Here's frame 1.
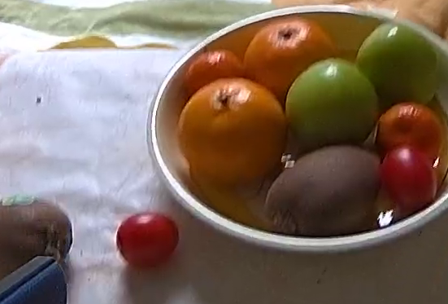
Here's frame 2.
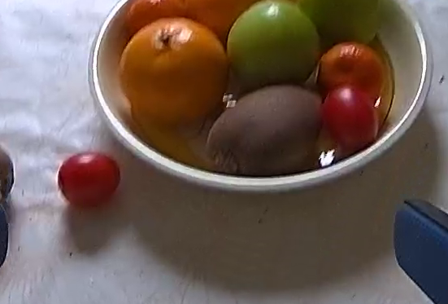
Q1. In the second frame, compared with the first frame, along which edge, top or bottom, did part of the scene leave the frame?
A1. top

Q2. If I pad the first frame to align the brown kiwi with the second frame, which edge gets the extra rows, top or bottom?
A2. bottom

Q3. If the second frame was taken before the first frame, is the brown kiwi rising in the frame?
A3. no

